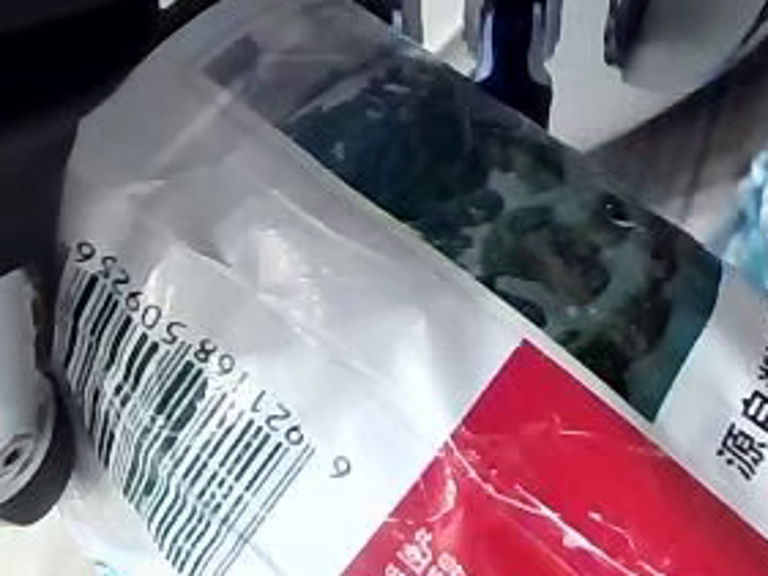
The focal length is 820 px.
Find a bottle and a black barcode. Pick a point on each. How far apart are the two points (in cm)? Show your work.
Bottle: at (537, 528), depth ≈ 6.3 cm
Black barcode: at (198, 465), depth ≈ 7.1 cm
Gap across the image ≈ 2.8 cm
Depth gap = 7.1 - 6.3 = 0.8 cm
Straight-line distance = √(gap across the image² + depth gap²) = √(2.8² + 0.8²) = 2.9 cm
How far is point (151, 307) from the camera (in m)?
0.071
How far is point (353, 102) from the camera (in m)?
0.080
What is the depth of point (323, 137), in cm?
7.7
